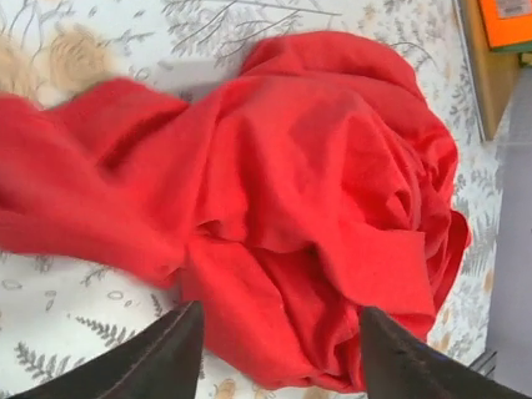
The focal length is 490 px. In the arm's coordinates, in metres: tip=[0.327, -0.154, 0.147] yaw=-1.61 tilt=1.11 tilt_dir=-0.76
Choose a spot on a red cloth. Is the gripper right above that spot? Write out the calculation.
Red cloth: at (289, 195)
Going straight down, the gripper lands at: (64, 270)
Offset right in the picture ≈ 0.083 m
Offset up in the picture ≈ 0.034 m
Picture right, in the arm's axes = (cos(yaw), sin(yaw)) = (cos(-1.61), sin(-1.61)) = (-0.039, -0.999)
Picture up, in the arm's axes = (-sin(yaw), cos(yaw)) = (0.999, -0.039)
Move = offset right * picture right + offset up * picture up = 0.083 * (-0.039, -0.999) + 0.034 * (0.999, -0.039) = (0.031, -0.084) m
Target = tip + move = (0.327, -0.154) + (0.031, -0.084) = (0.358, -0.238) m
Length of the move = sqrt(0.031^2 + (-0.084)^2) = 0.090 m
Lined up (within 0.02 m)? 0.090 >= 0.02, so no
